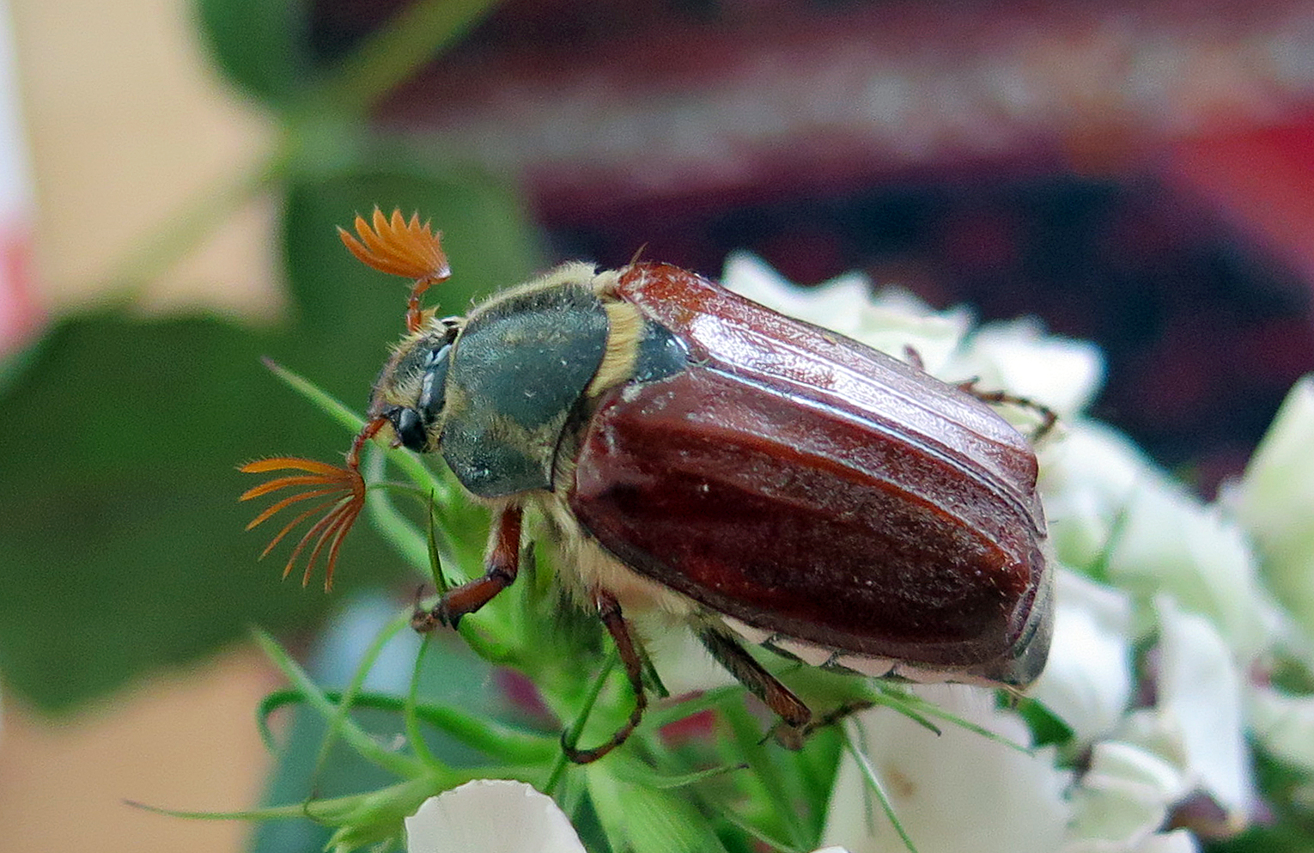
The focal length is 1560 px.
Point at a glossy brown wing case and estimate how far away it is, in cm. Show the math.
Position in the image: (818, 489)
Edge pixels: (620, 386), (1046, 607)
Size in the image = sqrt((1046 - 620)^2 + (607 - 386)^2) = 480 px
Physical size ≈ 1.6 cm
Distance = focal length * physical size / size in the image = 1560 * 1.6 / 480 = 5.2 cm
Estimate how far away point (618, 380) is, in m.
0.056
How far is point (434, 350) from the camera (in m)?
0.059
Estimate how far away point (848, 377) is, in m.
0.053
